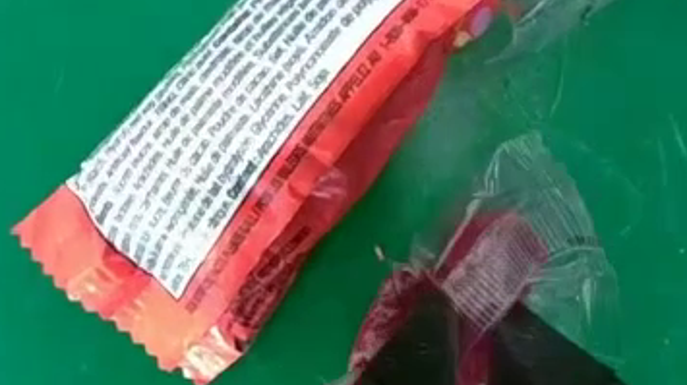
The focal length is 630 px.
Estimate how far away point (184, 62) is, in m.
0.09
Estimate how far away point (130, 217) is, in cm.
9.5
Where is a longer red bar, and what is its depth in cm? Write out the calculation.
Position in the image: (264, 113)
Endpoints: (207, 35), (383, 168)
Size in pixels = √((383 − 207)² + (168 − 35)²) = 221 px
Actual size ≈ 3.2 cm
Distance = focal length × actual size ÷ size in pixels = 630 × 3.2 ÷ 221 = 9.1 cm
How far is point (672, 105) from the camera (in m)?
0.11
